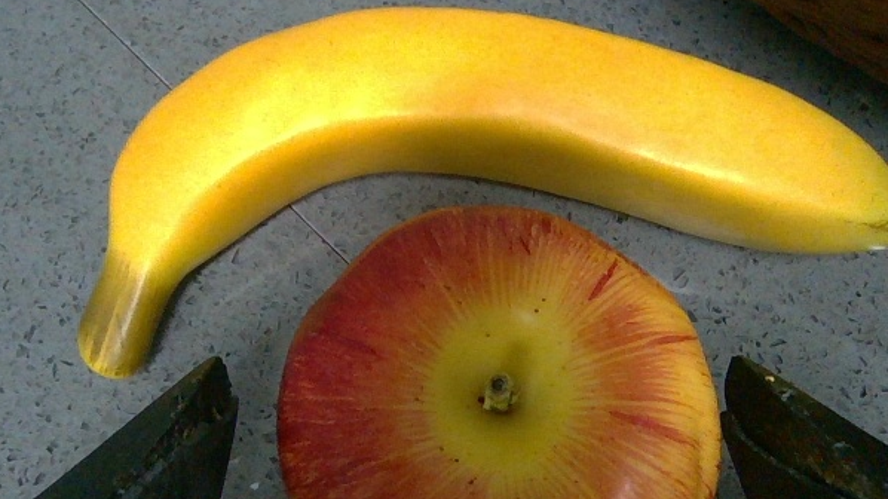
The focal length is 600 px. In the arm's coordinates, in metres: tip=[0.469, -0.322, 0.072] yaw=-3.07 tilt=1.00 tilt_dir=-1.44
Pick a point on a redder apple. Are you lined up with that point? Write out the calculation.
Redder apple: at (499, 418)
Going straight down, the gripper lands at: (464, 366)
Offset right in the picture: about 0.004 m
Offset up in the picture: about -0.012 m
Picture right, in the arm's axes = (cos(yaw), sin(yaw)) = (cos(-3.07), sin(-3.07)) = (-0.997, -0.072)
Picture up, in the arm's axes = (-sin(yaw), cos(yaw)) = (0.072, -0.997)
Move = offset right * picture right + offset up * picture up = 0.004 * (-0.997, -0.072) + (-0.012) * (0.072, -0.997) = (-0.005, 0.012) m
New position = tip + move = (0.469, -0.322) + (-0.005, 0.012) = (0.464, -0.310) m
Length of the move = sqrt((-0.005)^2 + 0.012^2) = 0.013 m
Lined up (within 0.02 m)? 0.013 < 0.02, so yes
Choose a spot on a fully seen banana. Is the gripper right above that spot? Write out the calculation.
Fully seen banana: at (625, 125)
Going straight down, the gripper lands at: (464, 366)
Offset right in the picture: about 0.037 m
Offset up in the picture: about 0.054 m
Picture right, in the arm's axes = (cos(yaw), sin(yaw)) = (cos(-3.07), sin(-3.07)) = (-0.997, -0.072)
Picture up, in the arm's axes = (-sin(yaw), cos(yaw)) = (0.072, -0.997)
Move = offset right * picture right + offset up * picture up = 0.037 * (-0.997, -0.072) + 0.054 * (0.072, -0.997) = (-0.033, -0.057) m
New position = tip + move = (0.469, -0.322) + (-0.033, -0.057) = (0.436, -0.379) m
Length of the move = sqrt((-0.033)^2 + (-0.057)^2) = 0.066 m
Lined up (within 0.02 m)? 0.066 >= 0.02, so no
